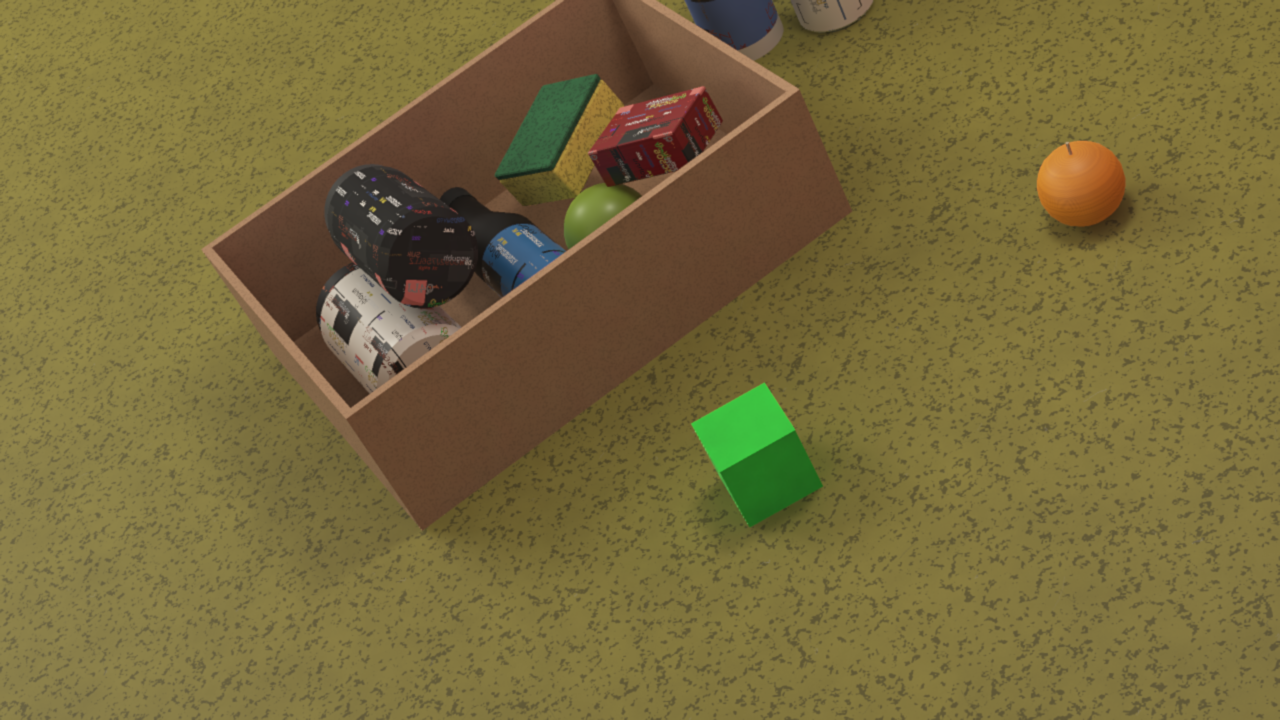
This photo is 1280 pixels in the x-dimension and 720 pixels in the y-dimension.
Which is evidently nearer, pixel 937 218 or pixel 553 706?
pixel 553 706

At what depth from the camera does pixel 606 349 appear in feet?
5.300

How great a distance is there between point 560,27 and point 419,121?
0.462 feet

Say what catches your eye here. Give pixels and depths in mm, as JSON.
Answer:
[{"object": "cube", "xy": [757, 454], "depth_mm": 1446}, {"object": "sponge", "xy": [557, 140], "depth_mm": 1708}]

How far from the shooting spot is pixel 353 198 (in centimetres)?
166.5

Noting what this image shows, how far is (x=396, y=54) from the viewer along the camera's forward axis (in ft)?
6.910

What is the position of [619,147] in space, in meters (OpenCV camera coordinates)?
(-0.015, -0.159, 1.662)

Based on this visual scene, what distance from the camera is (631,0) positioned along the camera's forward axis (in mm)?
1792

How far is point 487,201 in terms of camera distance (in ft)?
6.114

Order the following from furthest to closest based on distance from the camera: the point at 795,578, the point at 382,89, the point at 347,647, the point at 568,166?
the point at 382,89 → the point at 568,166 → the point at 347,647 → the point at 795,578

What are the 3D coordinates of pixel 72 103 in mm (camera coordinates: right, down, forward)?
(-584, -264, 2293)

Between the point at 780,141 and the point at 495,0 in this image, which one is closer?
the point at 780,141

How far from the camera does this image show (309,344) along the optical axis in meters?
1.819

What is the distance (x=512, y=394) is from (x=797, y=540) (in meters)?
0.255

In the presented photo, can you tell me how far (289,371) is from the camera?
5.880ft

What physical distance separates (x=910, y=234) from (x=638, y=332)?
0.694 feet

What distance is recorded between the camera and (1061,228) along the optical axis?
1569 millimetres

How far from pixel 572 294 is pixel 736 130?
16.6 cm
